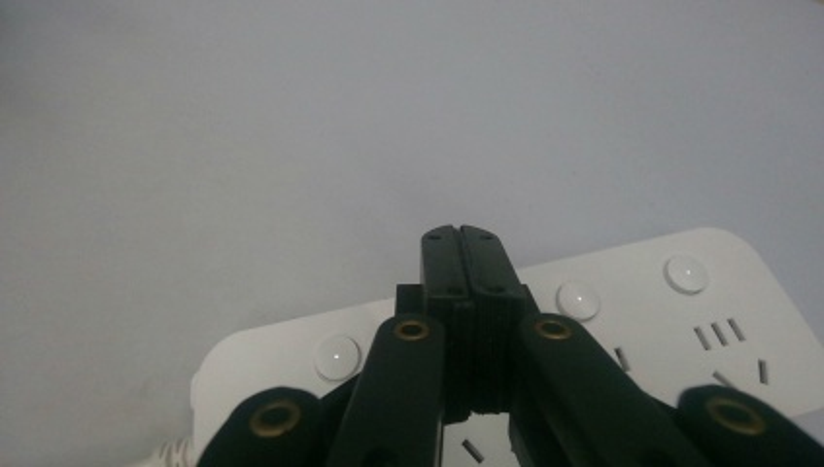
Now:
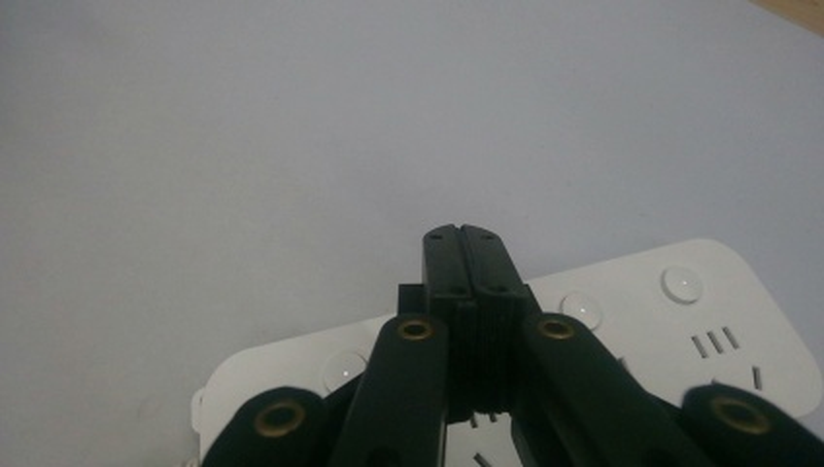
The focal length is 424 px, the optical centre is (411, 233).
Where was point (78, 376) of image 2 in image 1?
[88, 355]
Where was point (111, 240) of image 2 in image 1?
[122, 226]
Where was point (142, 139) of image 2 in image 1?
[154, 129]
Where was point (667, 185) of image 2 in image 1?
[679, 175]
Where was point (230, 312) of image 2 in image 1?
[232, 296]
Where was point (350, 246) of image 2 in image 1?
[351, 234]
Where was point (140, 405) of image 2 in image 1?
[145, 384]
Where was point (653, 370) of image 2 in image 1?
[652, 361]
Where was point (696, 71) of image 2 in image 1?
[715, 57]
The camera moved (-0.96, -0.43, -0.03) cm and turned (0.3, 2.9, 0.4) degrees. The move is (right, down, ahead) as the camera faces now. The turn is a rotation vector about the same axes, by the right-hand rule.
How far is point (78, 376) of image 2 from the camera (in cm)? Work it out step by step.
In image 1: (88, 355)
Lens distortion: small
Without the rotation = (88, 355) rotated by (-0.3, -2.9, -0.4) degrees = (53, 365)
Disparity in x = 53 - 78 = -25 px
Pixels from centre = 53 - 411 = -358 px
Depth = (focal length * move right - pixels from centre * move ahead) / disparity = (424 * (-0.96) - (-358) * (-0.03)) / (-25) = (-407.04 - 10.74) / (-25) = -417.78 / (-25) = 16.7 cm
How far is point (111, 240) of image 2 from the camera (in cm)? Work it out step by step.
In image 1: (122, 226)
Lens distortion: small
Without the rotation = (122, 226) rotated by (-0.3, -2.9, -0.4) degrees = (89, 230)
Disparity in x = 89 - 111 = -22 px
Pixels from centre = 89 - 411 = -322 px
Depth = (focal length * move right - pixels from centre * move ahead) / disparity = (424 * (-0.96) - (-322) * (-0.03)) / (-22) = (-407.04 - 9.66) / (-22) = -416.7 / (-22) = 18.9 cm
